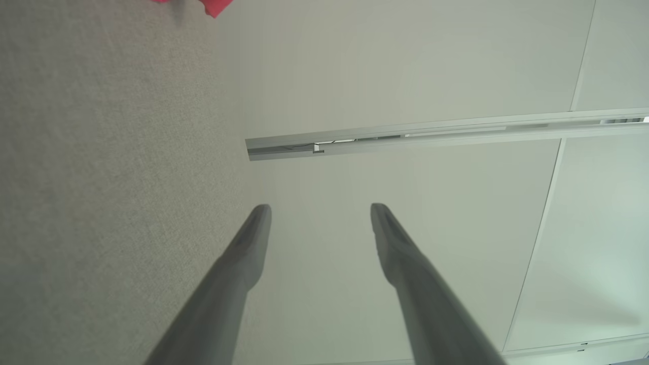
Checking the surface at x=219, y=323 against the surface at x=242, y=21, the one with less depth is the surface at x=219, y=323.
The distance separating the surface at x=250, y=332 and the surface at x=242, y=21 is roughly 695 mm.
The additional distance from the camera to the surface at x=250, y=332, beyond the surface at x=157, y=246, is 157 mm.
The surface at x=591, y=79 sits 672 mm from the camera.
